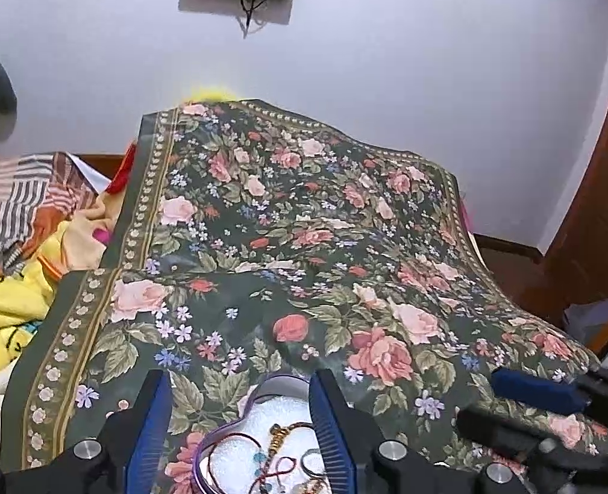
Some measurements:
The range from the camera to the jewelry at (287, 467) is 18.6 centimetres.
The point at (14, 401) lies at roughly 17.8 centimetres from the camera.
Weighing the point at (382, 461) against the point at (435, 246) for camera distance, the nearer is the point at (382, 461).
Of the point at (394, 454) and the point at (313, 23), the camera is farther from the point at (313, 23).
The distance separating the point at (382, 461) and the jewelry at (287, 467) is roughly 14.1 centimetres.
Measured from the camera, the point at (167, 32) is 115.3 centimetres away.
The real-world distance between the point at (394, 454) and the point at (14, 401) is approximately 24.8 centimetres.
